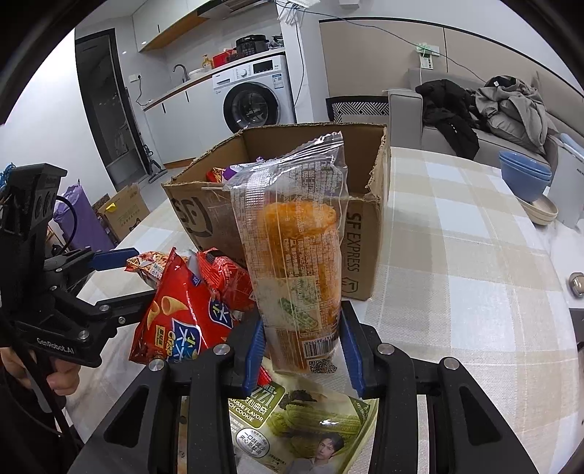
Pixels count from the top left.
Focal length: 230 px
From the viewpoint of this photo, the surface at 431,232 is 244 mm away.
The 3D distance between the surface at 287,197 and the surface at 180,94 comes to 2423 mm.
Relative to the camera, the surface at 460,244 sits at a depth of 221 mm.
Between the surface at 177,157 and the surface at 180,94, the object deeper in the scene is the surface at 177,157.
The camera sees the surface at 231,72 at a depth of 1275 mm.
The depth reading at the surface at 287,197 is 84 mm.
